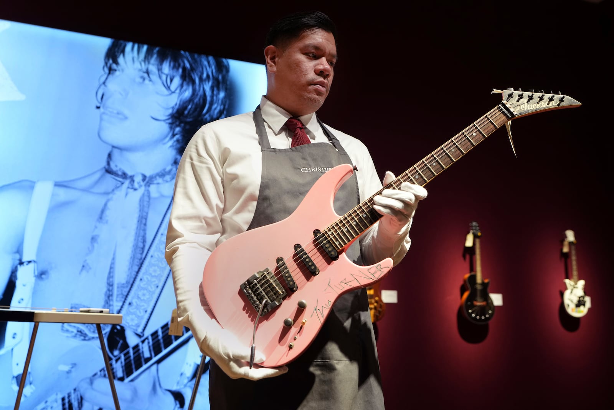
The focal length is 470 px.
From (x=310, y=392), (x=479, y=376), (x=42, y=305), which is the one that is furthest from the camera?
(x=479, y=376)

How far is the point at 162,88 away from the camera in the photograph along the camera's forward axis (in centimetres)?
293

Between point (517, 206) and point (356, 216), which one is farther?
point (517, 206)

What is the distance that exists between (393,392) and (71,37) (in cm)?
312

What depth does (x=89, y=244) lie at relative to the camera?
2.66m

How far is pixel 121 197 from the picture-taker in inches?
109

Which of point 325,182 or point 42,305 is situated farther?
point 42,305

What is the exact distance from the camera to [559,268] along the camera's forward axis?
3881 mm

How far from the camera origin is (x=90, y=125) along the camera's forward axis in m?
2.78

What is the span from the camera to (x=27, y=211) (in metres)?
2.60

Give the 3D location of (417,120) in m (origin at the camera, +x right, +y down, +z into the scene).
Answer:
(0.86, -0.66, 3.68)

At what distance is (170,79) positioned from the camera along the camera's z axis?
9.72 ft

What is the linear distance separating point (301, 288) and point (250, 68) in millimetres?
2315

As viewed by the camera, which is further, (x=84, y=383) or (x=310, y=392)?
(x=84, y=383)

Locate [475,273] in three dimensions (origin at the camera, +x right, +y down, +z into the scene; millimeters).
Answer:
(1275, 517, 3562)

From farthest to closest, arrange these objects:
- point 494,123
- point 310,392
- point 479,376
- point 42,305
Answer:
point 479,376 → point 42,305 → point 494,123 → point 310,392

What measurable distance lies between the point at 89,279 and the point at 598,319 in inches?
153

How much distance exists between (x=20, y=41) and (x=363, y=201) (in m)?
2.49

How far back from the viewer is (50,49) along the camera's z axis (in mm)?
2787

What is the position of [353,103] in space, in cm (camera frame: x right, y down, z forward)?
(35, -75, 351)

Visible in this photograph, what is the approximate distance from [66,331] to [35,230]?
1.91 ft

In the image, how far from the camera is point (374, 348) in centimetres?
133

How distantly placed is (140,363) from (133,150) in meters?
1.24
